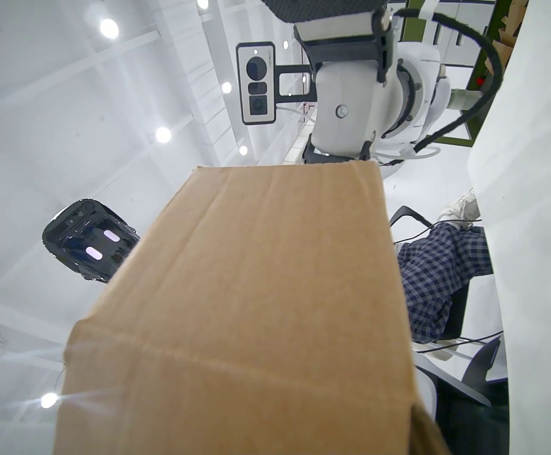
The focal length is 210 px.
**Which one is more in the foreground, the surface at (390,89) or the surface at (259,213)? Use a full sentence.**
In the depth comparison of the surface at (390,89) and the surface at (259,213), the closer one is the surface at (259,213).

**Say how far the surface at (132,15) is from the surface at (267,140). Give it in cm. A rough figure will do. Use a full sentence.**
The straight-line distance between the surface at (132,15) and the surface at (267,140) is 349 cm.

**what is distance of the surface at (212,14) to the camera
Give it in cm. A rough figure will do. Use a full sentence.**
The surface at (212,14) appears at a camera distance of 348 cm.

